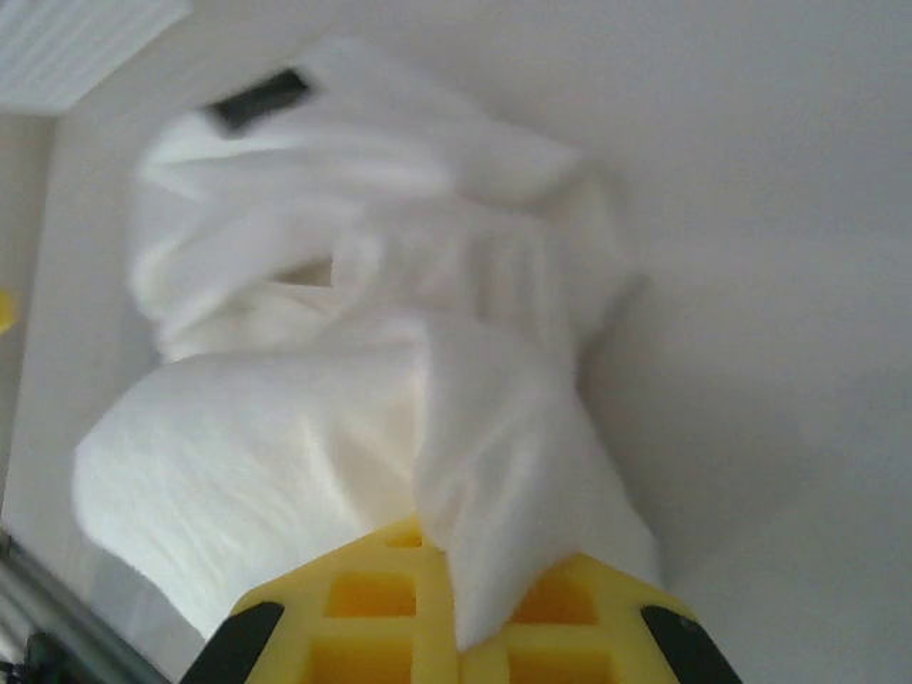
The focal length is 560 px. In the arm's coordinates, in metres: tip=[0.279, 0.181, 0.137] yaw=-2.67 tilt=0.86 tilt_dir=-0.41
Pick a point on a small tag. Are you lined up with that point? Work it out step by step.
Small tag: at (277, 93)
Spot straight below the gripper: (668, 488)
Error right in the image ≈ -0.102 m
Error up in the image ≈ 0.135 m
Image right, in the arm's axes = (cos(yaw), sin(yaw)) = (cos(-2.67), sin(-2.67)) = (-0.891, -0.454)
Image up, in the arm's axes = (-sin(yaw), cos(yaw)) = (0.454, -0.891)
Move = error right · image right + error up · image up = -0.102 · (-0.891, -0.454) + 0.135 · (0.454, -0.891) = (0.152, -0.074) m
Target = tip + move = (0.279, 0.181) + (0.152, -0.074) = (0.431, 0.107) m
Distance to move = √(0.152² + (-0.074)²) = 0.169 m
Lined up (within 0.02 m)? 0.169 ≥ 0.02, so no
